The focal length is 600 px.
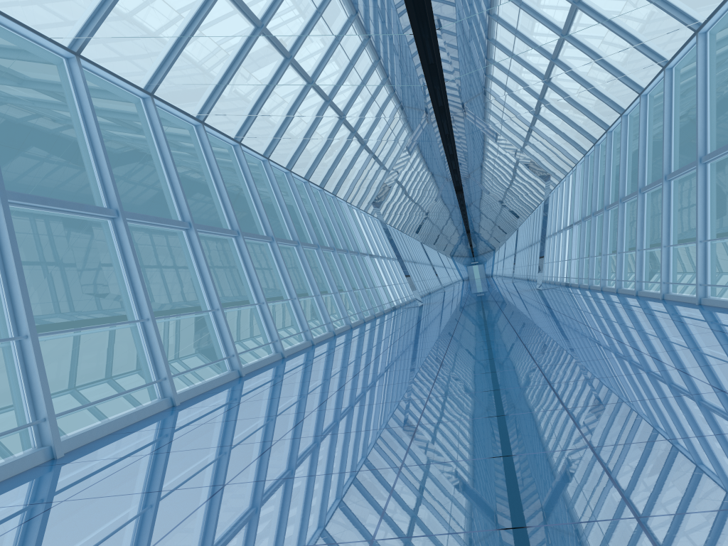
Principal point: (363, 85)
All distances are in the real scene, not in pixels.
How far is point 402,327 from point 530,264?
30.8 meters

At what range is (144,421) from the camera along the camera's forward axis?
233 inches

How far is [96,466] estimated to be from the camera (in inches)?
169

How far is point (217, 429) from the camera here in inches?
197

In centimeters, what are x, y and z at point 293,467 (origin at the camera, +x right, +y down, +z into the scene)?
(-42, 226, 356)

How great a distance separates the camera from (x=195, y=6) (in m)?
6.39

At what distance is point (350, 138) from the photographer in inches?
498

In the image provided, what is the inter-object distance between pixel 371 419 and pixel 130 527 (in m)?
2.08

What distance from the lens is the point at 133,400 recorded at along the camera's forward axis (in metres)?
33.1

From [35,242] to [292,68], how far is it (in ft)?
132

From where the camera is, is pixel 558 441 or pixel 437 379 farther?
pixel 437 379

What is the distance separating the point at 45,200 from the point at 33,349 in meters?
1.65

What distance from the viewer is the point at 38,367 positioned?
4.99 metres

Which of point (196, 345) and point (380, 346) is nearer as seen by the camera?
point (380, 346)

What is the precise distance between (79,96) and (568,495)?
290 inches

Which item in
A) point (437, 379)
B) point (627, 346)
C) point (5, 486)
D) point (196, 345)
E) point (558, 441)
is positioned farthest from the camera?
point (196, 345)

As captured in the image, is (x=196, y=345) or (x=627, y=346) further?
(x=196, y=345)

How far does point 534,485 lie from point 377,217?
74.8 ft

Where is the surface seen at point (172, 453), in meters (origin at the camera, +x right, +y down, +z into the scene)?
(-1.39, 2.67, 4.35)

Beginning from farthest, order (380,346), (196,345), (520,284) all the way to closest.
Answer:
(520,284)
(196,345)
(380,346)

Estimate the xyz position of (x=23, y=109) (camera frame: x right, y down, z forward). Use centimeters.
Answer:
(-2574, 185, 4554)

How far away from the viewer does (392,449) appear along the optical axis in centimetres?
365

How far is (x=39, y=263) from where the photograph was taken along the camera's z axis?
3993cm
